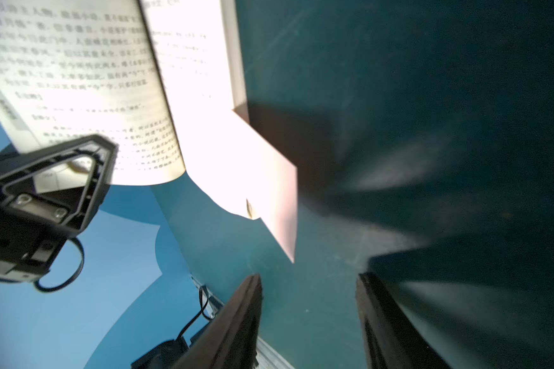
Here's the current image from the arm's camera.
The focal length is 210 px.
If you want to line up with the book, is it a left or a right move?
left
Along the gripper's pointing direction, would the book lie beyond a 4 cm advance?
yes
